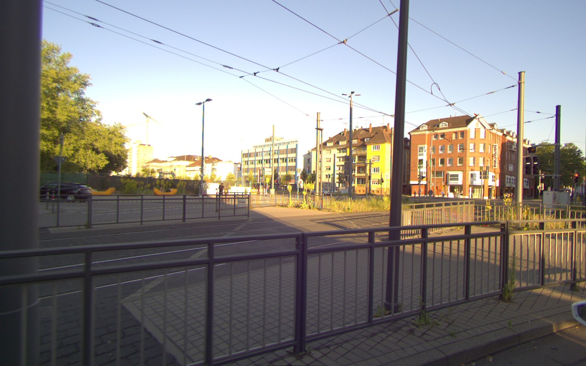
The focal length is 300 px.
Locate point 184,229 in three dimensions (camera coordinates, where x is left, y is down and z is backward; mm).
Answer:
(3188, 1234, -8679)

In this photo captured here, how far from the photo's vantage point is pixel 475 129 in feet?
243

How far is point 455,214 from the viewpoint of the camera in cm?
1031

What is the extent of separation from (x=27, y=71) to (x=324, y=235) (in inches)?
281

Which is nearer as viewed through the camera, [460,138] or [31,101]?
[31,101]

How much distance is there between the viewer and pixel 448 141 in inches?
3020

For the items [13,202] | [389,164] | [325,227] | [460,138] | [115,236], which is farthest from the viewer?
[460,138]

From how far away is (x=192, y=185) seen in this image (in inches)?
1946

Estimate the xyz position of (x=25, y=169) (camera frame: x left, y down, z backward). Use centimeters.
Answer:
(193, -11, -215)

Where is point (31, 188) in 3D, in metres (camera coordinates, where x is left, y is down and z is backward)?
(1.89, 0.02, -2.15)

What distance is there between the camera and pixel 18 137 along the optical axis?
2.07m

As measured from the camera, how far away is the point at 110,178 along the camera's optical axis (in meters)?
41.6

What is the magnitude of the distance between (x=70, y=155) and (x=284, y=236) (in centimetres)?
5506

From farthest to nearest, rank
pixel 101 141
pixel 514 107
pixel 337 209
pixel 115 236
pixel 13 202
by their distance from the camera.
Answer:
pixel 101 141 → pixel 337 209 → pixel 514 107 → pixel 115 236 → pixel 13 202

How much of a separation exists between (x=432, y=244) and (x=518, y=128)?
9.65 metres

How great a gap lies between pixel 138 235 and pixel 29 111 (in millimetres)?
6200

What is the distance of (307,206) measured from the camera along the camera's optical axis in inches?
691

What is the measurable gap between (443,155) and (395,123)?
83305mm

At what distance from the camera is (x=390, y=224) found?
9.67 feet

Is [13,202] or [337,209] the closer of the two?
[13,202]

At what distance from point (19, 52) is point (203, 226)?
7507mm

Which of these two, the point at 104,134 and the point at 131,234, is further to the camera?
the point at 104,134

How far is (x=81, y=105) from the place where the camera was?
165 feet
